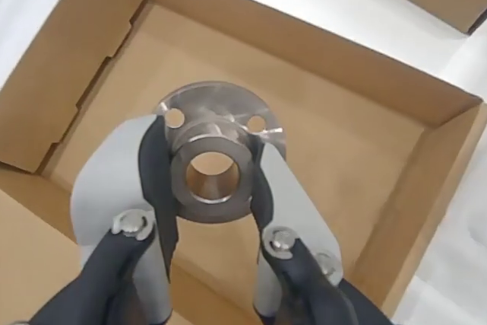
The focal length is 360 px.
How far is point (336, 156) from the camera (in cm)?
29.3
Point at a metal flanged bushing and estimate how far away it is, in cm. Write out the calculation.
Location: (214, 123)
Opposite edges: (212, 82), (239, 218)
Apparent span = √((239 − 212)² + (218 − 82)²) = 139 px
True span ≈ 5.4 cm
Depth = focal length × true span / apparent span = 360 × 5.4 / 139 = 14.0 cm
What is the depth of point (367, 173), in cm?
28.6
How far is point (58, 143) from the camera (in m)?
0.346
